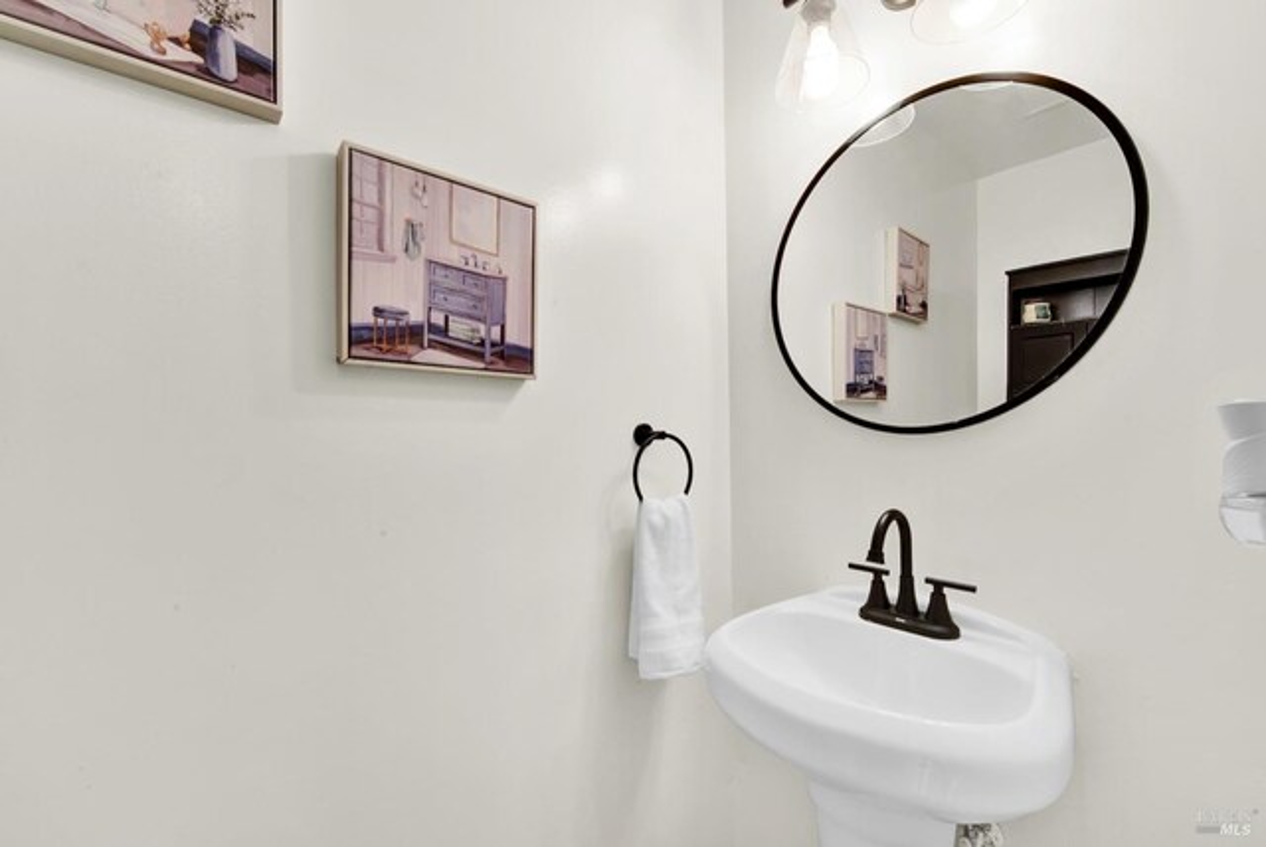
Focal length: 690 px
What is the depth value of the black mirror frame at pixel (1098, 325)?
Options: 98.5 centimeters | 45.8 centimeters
98.5 centimeters
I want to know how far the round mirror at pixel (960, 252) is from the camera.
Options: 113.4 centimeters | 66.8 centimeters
113.4 centimeters
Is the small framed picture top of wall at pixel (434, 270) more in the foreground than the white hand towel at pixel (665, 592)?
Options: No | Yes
Yes
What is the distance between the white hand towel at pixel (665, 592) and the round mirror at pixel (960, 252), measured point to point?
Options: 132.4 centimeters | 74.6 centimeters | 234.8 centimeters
74.6 centimeters
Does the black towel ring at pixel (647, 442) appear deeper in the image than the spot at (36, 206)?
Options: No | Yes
Yes
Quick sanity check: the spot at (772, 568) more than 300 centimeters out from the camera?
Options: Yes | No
No
